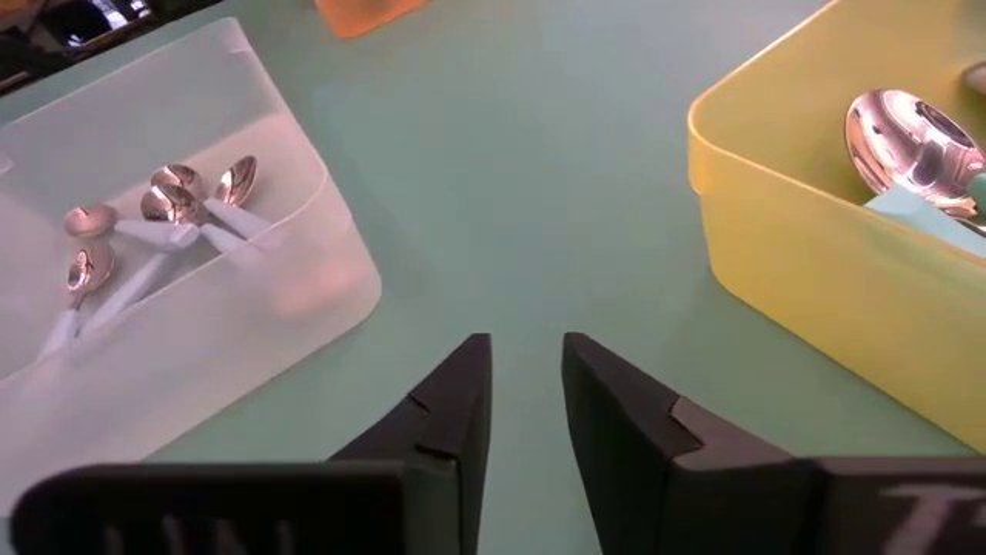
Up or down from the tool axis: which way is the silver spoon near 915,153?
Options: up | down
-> up
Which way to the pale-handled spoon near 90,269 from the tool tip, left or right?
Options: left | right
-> left
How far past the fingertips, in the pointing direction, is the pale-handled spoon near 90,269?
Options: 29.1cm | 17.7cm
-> 17.7cm
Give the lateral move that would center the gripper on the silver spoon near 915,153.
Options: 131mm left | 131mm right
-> 131mm right
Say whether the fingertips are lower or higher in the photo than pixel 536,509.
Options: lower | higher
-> higher
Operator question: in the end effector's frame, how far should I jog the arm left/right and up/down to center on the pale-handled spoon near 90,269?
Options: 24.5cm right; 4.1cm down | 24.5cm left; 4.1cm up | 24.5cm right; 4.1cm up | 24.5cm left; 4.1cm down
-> 24.5cm left; 4.1cm down
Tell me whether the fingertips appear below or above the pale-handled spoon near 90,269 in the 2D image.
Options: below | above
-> below
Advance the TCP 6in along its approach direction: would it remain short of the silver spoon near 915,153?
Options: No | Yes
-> No
